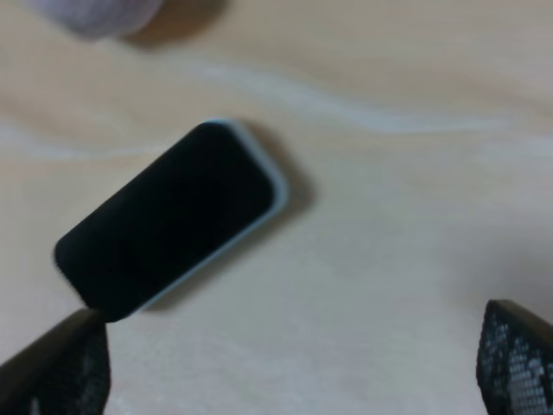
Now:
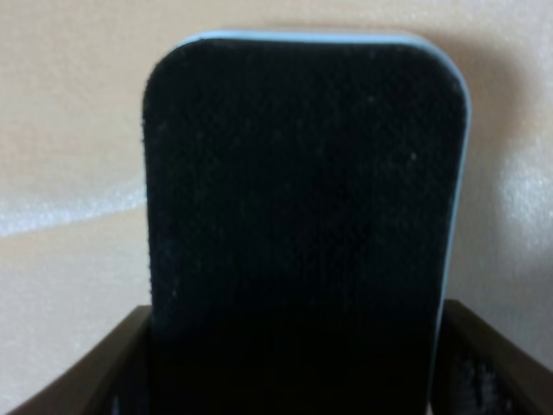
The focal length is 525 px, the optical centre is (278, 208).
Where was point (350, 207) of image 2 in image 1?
[204, 159]
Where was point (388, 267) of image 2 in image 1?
[215, 185]
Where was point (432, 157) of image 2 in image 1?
[235, 146]
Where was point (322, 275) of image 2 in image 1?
[190, 184]
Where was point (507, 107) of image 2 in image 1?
[283, 140]
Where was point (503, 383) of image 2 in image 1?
on the gripper
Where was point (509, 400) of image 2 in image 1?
on the gripper
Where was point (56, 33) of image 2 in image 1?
[113, 76]
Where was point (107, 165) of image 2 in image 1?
[121, 133]
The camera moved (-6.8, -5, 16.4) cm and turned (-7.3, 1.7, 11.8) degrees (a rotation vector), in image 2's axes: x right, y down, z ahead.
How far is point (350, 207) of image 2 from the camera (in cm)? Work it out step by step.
In image 1: (204, 159)
Lens distortion: small
With the camera's turn undone = (204, 159) rotated by (7.3, -1.7, -11.8) degrees = (171, 109)
Shift in x = 171 - 350 = -179 px
Pixels from centre = 171 - 278 = -107 px
Depth = (focal length * move right - pixels from centre * move ahead) / shift = (525 * (-6.8) - (-107) * 16.4) / (-179) = (-3570 - (-1754.8)) / (-179) = -1815.2 / (-179) = 10.1 cm
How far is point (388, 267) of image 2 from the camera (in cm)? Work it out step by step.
In image 1: (215, 185)
Lens distortion: small
With the camera's turn undone = (215, 185) rotated by (7.3, -1.7, -11.8) degrees = (188, 133)
Shift in x = 188 - 388 = -200 px
Pixels from centre = 188 - 278 = -90 px
Depth = (focal length * move right - pixels from centre * move ahead) / shift = (525 * (-6.8) - (-90) * 16.4) / (-200) = (-3570 - (-1476)) / (-200) = -2094 / (-200) = 10.5 cm
